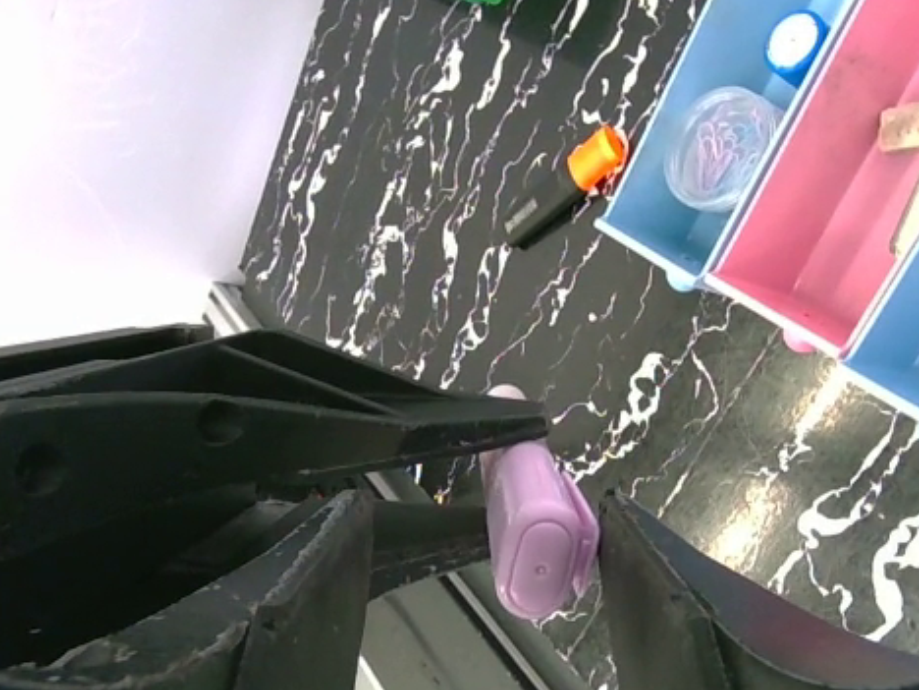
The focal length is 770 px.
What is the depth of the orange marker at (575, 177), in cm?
52.3
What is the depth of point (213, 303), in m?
0.906
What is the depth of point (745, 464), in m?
0.419
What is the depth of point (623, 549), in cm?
12.4
